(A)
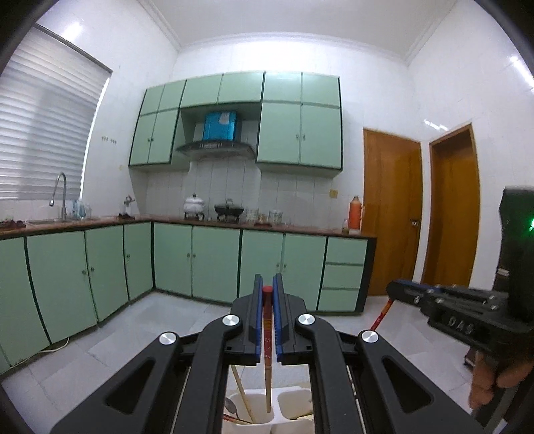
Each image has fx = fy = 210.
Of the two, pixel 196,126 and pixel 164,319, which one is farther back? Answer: pixel 196,126
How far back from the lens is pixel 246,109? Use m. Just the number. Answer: 1.88
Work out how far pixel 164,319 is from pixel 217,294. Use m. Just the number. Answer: 0.57
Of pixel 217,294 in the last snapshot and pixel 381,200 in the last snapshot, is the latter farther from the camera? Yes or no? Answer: Yes
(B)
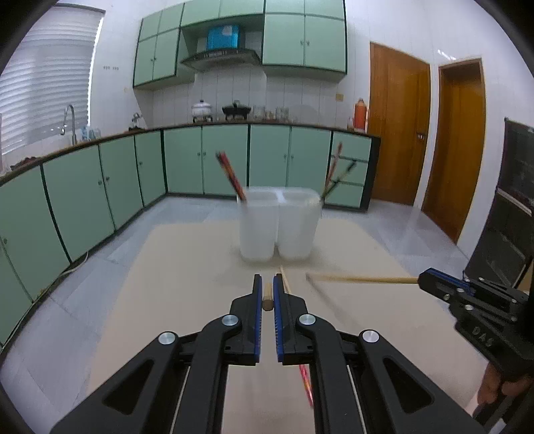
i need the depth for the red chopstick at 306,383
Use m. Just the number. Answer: 0.18
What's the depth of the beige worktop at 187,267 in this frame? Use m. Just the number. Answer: 0.35
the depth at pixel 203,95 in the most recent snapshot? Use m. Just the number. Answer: 1.98
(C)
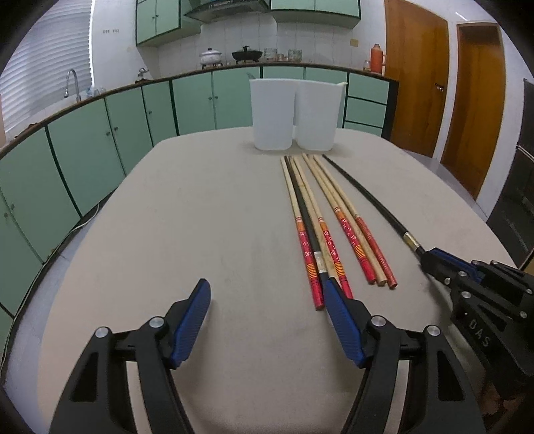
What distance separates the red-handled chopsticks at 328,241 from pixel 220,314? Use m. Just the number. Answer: 0.10
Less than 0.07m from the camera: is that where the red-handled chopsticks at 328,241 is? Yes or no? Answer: No
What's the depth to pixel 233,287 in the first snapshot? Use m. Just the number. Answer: 1.78
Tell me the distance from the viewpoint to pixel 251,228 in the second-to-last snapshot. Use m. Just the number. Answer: 0.35
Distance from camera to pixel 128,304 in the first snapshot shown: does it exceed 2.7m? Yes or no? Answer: No
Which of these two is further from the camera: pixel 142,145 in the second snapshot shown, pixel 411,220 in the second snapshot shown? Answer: pixel 411,220 in the second snapshot shown
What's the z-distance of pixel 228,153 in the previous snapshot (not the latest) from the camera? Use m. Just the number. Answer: 1.79
